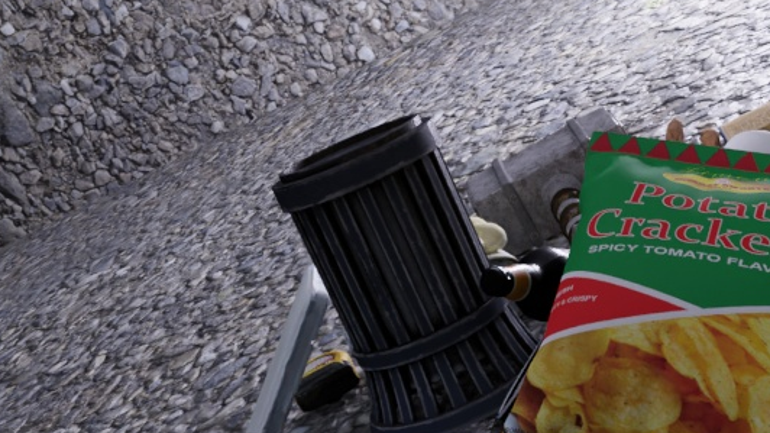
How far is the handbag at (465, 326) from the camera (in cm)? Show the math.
Edge pixels: (496, 222), (371, 369)
True size ≈ 17.7 cm
Size in the image = sqrt((496 - 371)^2 + (369 - 222)^2) = 193 px
Focal length ≈ 1330 px
Distance from the camera = focal length * true size / size in the image = 1330 * 17.7 / 193 = 122.0 cm
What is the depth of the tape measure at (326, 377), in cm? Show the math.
Edge pixels: (293, 398), (355, 361)
True size ≈ 6.9 cm
Size in the image = sqrt((355 - 293)^2 + (398 - 361)^2) = 72 px
Distance from the camera = focal length * true size / size in the image = 1330 * 6.9 / 72 = 127.5 cm
